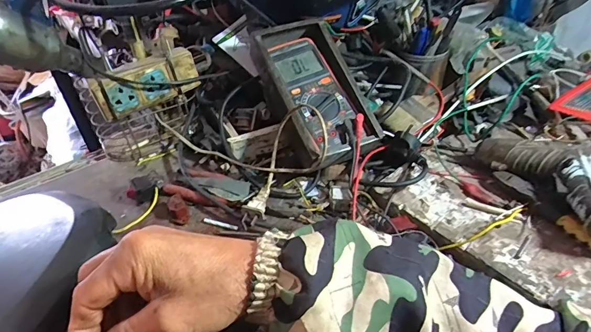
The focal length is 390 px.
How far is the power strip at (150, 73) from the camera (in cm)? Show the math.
Opposite edges: (95, 102), (195, 64)
Real size: about 14.2 cm
Size in the image = sqrt((195 - 95)^2 + (102 - 64)^2) = 107 px
Distance from the camera = focal length * real size / size in the image = 390 * 14.2 / 107 = 51.8 cm
